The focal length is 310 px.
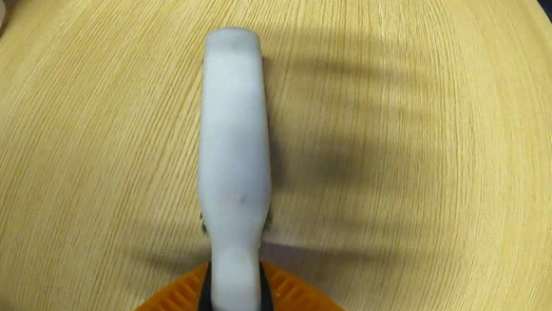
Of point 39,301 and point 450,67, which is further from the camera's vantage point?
point 450,67

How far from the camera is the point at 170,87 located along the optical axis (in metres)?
0.186

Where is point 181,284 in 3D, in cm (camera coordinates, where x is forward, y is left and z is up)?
(11.5, 3.7, -6.3)

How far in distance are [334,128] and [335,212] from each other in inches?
2.20

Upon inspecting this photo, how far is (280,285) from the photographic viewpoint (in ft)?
0.393

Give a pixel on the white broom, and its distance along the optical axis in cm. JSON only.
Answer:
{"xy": [234, 165], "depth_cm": 13.3}

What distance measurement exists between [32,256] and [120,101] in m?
0.140

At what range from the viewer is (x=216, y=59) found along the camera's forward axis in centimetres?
15.1

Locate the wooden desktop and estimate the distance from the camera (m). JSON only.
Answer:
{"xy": [421, 165], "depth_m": 0.176}

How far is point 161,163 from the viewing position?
0.170 metres

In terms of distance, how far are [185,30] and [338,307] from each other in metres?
0.219

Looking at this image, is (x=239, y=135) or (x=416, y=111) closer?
(x=239, y=135)

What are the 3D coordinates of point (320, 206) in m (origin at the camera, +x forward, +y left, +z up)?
(0.167, -0.025, -0.032)

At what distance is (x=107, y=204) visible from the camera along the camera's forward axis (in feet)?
0.526

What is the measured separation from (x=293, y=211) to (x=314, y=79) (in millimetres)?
95

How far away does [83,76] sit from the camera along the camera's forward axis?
18.8 cm

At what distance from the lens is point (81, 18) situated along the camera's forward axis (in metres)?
0.211

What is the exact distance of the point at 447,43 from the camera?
20.7cm
